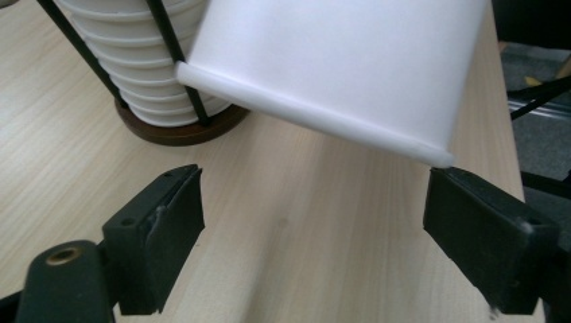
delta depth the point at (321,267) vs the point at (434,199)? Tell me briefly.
0.087 meters, approximately.
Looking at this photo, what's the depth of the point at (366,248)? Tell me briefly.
The point at (366,248) sits about 0.177 meters away.
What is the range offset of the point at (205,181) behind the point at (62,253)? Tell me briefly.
Looks like 0.136 meters.
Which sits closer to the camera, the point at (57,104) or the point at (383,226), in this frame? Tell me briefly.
The point at (383,226), by the look of it.
